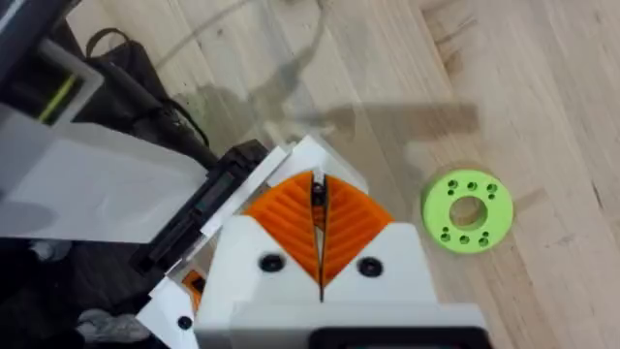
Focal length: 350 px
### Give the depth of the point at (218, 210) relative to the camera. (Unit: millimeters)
208 millimeters.

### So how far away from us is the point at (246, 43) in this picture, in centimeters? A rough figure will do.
39 centimeters.

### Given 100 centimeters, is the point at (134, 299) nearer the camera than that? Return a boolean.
False

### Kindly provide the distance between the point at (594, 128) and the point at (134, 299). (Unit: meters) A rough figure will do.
1.75 meters.

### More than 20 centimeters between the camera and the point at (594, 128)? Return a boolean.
True

